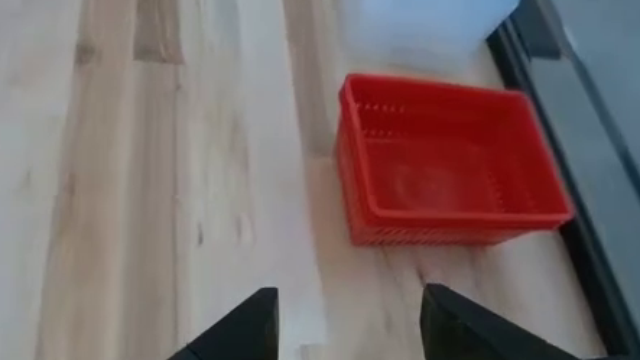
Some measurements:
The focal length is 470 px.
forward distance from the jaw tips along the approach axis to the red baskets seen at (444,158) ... 29.9 centimetres.
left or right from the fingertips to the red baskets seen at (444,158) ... Right.
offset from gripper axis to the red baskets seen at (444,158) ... 10.5 centimetres right / 2.7 centimetres down.
